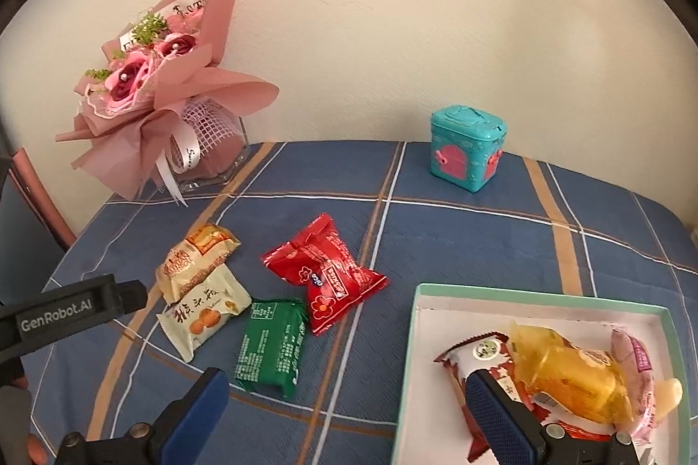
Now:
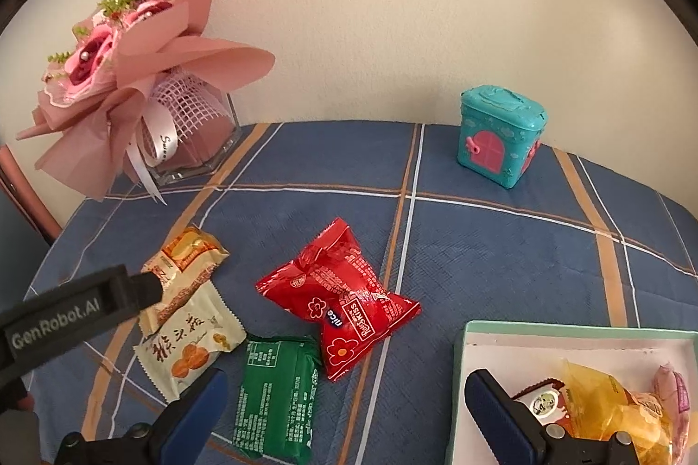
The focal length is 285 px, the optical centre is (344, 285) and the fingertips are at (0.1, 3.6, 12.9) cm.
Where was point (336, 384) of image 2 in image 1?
[319, 337]
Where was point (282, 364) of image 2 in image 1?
[277, 316]
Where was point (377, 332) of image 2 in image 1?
[350, 295]
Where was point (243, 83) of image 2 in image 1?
[253, 110]
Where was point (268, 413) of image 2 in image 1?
[264, 351]
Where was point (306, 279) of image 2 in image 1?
[297, 253]
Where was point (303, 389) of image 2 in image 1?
[292, 333]
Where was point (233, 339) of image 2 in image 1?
[241, 305]
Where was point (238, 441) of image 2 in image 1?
[239, 373]
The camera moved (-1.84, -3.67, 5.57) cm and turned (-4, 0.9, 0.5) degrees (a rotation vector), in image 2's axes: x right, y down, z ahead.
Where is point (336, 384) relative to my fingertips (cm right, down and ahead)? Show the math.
Match in image 1: (319, 337)
Lens distortion: small
Corrected for the turn = (319, 337) rotated by (4, -0.9, -0.5) degrees = (315, 317)
Parallax in y = 317 - 384 = -67 px
Pixels from centre = 317 - 285 = 32 px
Depth = (focal length · move down - pixels from centre · move ahead) / parallax = (285 · (-3.67) - 32 · 5.57) / (-67) = (-1045.95 - 178.24) / (-67) = -1224.19 / (-67) = 18.3 cm
Right of the camera ≈ -0.5 cm
Down from the camera ≈ 6.6 cm
Offset = (right, down, depth) - fingertips = (-0.5, 6.6, 18.3) - (0.1, 3.6, 12.9) = (-0.6, 3.0, 5.4) cm
If I closed now, would that point be between the fingertips? no
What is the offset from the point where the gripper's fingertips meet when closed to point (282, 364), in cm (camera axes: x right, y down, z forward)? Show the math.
Match in image 1: (277, 316)
Lens distortion: small
Corrected for the turn = (277, 316) rotated by (4, -0.9, -0.5) degrees = (273, 297)
Parallax in y = 297 - 364 = -67 px
Pixels from centre = 297 - 285 = 12 px
Depth = (focal length · move down - pixels from centre · move ahead) / parallax = (285 · (-3.67) - 12 · 5.57) / (-67) = (-1045.95 - 66.84) / (-67) = -1112.79 / (-67) = 16.6 cm
Right of the camera ≈ -3.8 cm
Down from the camera ≈ 4.8 cm
Offset = (right, down, depth) - fingertips = (-3.8, 4.8, 16.6) - (0.1, 3.6, 12.9) = (-3.9, 1.2, 3.7) cm
If I closed now, would that point be between the fingertips? no
